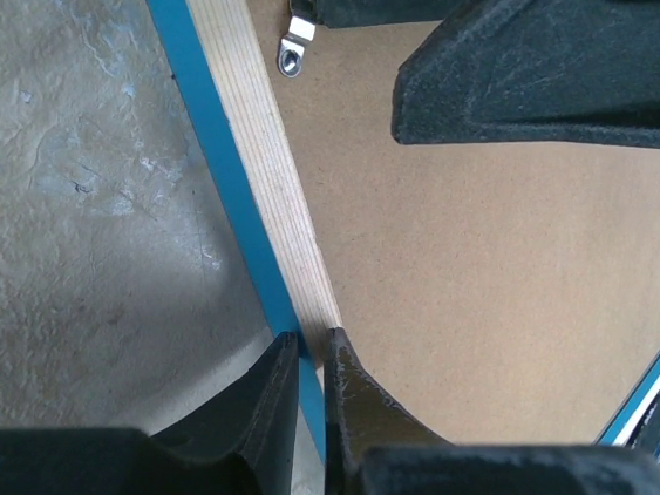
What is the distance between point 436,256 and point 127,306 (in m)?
0.113

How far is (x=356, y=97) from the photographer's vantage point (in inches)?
6.06

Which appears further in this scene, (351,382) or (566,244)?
(566,244)

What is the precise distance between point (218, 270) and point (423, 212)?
0.079 meters

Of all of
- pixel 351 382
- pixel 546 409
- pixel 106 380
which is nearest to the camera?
pixel 351 382

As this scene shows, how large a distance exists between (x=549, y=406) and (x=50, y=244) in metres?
0.268

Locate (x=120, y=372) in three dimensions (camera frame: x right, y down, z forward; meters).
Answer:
(-0.055, 0.033, 0.131)

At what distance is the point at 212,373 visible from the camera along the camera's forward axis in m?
0.149

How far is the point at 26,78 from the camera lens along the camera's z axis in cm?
10.7

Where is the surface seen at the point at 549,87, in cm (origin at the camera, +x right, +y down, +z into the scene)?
(3.6, -2.6, 8.2)

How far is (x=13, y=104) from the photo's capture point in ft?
0.349

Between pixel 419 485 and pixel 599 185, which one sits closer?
pixel 419 485

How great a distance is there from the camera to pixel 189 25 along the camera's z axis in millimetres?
114

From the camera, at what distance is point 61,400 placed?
0.405ft

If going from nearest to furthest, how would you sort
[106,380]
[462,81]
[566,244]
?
[462,81] < [106,380] < [566,244]

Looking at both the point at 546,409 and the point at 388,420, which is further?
the point at 546,409

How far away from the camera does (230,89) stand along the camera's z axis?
120mm

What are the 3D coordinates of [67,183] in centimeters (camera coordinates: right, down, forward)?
(-6.0, -1.5, 11.6)

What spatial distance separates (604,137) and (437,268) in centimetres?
11.3

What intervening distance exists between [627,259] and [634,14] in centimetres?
27.2

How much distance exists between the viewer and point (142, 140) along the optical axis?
12.4 centimetres

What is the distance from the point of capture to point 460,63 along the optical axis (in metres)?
0.077

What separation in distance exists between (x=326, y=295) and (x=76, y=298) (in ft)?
0.214
